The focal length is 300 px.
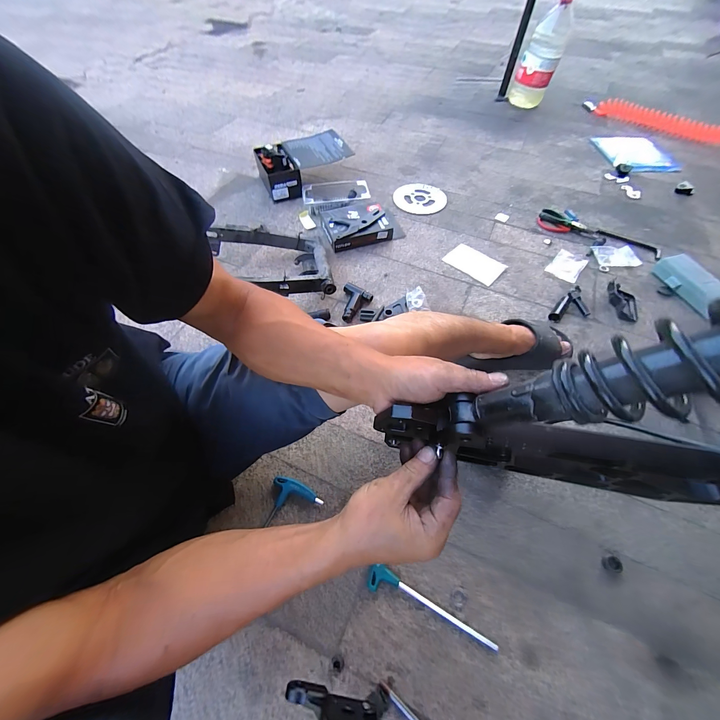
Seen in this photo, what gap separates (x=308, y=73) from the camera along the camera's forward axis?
1.519 meters

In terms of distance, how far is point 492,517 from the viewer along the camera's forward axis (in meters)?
0.507

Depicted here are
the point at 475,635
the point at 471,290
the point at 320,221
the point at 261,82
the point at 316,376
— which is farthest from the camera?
the point at 261,82

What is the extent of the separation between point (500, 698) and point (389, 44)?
8.539 ft

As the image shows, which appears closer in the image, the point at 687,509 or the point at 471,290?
the point at 687,509

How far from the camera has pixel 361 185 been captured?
0.933 metres

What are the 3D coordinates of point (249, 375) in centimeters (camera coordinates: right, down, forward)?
(-13.4, 1.9, 36.9)

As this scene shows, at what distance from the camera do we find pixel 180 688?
0.402 m

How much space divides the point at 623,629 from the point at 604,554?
0.295ft

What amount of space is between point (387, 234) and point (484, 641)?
34.10 inches

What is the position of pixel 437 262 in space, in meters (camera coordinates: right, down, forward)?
(0.214, -0.268, 0.835)

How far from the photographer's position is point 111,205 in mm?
186

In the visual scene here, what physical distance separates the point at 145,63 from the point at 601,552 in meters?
2.600

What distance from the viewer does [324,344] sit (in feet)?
1.017

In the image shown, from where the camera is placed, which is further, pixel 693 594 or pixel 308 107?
pixel 308 107

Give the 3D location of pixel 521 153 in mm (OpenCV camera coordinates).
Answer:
(620, -792, 1160)

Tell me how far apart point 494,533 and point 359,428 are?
0.283m

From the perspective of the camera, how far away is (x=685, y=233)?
2.934 ft

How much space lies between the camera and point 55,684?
19.9 centimetres

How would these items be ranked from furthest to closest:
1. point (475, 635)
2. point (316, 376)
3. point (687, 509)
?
point (687, 509), point (475, 635), point (316, 376)

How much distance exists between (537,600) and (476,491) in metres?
0.161

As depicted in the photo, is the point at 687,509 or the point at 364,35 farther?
the point at 364,35

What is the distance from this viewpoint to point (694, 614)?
444mm
